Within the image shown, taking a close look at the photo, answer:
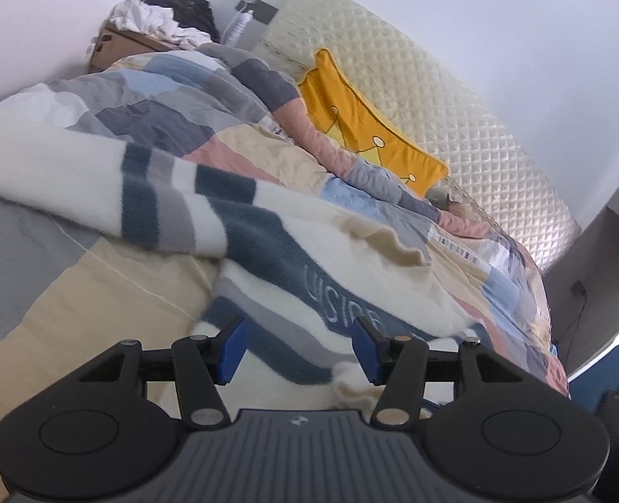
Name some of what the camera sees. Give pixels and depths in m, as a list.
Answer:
- quilted cream headboard (448, 91): 1.049 m
- cardboard box (125, 44): 0.756 m
- yellow crown cushion (365, 125): 1.010 m
- cream sweater (301, 247): 0.387 m
- bottle (239, 26): 1.037 m
- patchwork duvet (201, 96): 0.604 m

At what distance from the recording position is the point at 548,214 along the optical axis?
122.4 centimetres

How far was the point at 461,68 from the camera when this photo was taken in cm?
107.6

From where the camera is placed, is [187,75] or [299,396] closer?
[299,396]

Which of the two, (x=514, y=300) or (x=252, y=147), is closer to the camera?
(x=252, y=147)

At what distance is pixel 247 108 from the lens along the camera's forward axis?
669 millimetres

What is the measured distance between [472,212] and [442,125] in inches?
14.49

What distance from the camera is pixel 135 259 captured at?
256mm

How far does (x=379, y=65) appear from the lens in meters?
1.03

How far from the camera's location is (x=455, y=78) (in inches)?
40.30

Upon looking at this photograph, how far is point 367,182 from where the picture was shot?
0.80 m

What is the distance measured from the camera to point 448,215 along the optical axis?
0.92 meters

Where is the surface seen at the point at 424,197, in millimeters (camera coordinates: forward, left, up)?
(1169, -451, 212)

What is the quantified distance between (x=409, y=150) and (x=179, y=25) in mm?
954

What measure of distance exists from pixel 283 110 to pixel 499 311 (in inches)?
32.49

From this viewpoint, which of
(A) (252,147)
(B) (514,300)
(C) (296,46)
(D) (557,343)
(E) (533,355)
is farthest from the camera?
(D) (557,343)

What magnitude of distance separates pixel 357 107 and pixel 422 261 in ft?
2.24

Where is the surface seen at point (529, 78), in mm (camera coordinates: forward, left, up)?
(1031, -1025, 793)
